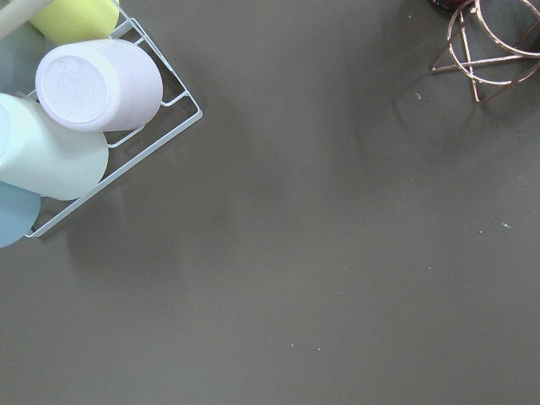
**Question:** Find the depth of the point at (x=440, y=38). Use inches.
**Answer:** Somewhere near 16.0 in.

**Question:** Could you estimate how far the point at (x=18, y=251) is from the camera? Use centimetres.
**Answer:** The camera is 42.4 cm from the point at (x=18, y=251).

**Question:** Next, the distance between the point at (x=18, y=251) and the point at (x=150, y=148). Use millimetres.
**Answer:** Straight line: 183 mm.

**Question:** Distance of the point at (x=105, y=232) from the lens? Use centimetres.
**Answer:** 41.9 cm.

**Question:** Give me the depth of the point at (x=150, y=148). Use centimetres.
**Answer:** Looks like 41.3 cm.

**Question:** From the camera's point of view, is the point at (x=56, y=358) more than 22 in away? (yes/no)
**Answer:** no

